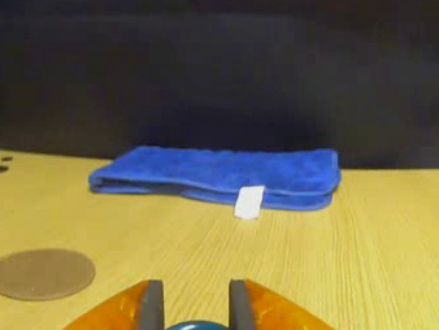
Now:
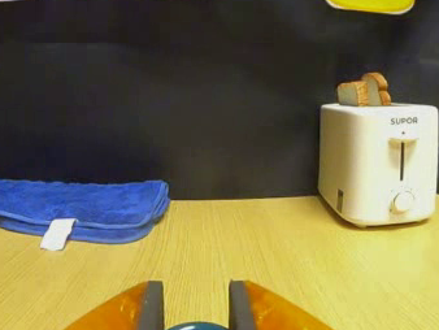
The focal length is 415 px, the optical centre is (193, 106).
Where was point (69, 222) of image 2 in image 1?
[258, 190]
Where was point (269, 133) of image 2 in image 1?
[431, 106]
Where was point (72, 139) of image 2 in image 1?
[248, 110]
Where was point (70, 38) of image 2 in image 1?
[248, 9]
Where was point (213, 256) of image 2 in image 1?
[402, 224]
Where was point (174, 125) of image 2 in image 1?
[349, 97]
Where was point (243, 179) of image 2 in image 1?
[406, 152]
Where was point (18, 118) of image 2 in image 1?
[194, 89]
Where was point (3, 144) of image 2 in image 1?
[175, 115]
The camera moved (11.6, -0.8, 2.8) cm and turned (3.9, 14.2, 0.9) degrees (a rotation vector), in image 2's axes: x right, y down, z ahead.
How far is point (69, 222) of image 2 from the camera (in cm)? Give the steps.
In image 1: (258, 190)
Lens distortion: too large to triangulate
Depth ≈ 50.5 cm
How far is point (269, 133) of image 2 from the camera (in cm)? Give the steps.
In image 1: (431, 106)
Lens distortion: too large to triangulate
Depth ≈ 65.3 cm
